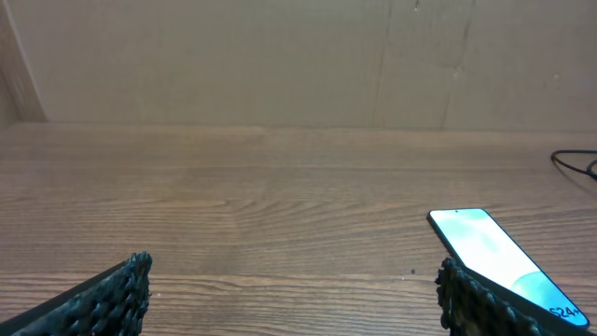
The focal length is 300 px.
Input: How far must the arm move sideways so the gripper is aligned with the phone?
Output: 19.9 cm to the right.
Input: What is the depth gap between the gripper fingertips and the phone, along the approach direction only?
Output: 19.1 cm.
